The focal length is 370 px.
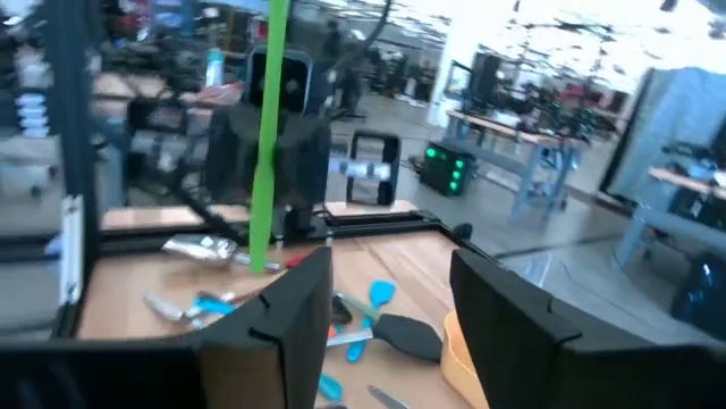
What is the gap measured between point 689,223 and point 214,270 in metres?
3.302

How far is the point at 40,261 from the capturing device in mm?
546

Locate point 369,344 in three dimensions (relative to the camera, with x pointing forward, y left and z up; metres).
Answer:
(0.519, -0.012, -0.201)

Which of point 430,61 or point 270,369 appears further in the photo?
point 430,61

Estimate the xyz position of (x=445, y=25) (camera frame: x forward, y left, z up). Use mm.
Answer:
(4905, -1127, 2355)

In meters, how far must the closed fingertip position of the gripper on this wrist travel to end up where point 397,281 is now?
0.590

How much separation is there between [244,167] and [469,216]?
11.300 feet

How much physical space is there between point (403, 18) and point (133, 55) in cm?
388.2

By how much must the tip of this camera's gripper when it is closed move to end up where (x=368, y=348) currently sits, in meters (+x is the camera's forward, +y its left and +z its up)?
(0.402, 0.001, -0.184)

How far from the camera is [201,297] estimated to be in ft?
1.575

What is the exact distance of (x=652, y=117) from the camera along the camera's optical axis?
154.35 inches

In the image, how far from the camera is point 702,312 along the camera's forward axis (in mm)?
2458

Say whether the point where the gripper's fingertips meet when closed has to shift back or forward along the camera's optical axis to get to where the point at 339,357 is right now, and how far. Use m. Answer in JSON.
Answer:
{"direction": "forward", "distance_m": 0.378}

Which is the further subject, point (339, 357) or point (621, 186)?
point (621, 186)

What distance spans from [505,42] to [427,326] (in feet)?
16.053

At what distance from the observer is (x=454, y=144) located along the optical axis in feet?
12.877

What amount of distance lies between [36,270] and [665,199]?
3694 millimetres

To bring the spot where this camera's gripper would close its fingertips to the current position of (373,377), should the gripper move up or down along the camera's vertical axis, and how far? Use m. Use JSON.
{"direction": "down", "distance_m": 0.203}

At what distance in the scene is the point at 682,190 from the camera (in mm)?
2744

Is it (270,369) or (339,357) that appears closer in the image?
(270,369)

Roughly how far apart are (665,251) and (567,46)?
100.38 inches

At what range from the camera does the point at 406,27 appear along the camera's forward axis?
5160mm

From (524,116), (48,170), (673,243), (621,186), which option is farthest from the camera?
(621,186)

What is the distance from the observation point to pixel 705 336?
7.860 feet

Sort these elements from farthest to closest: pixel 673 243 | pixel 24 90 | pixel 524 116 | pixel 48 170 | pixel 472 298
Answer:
pixel 524 116
pixel 673 243
pixel 48 170
pixel 24 90
pixel 472 298

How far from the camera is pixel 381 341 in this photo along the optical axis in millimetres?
528

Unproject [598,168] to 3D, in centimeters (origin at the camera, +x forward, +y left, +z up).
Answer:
(443.4, -287.8, 40.3)
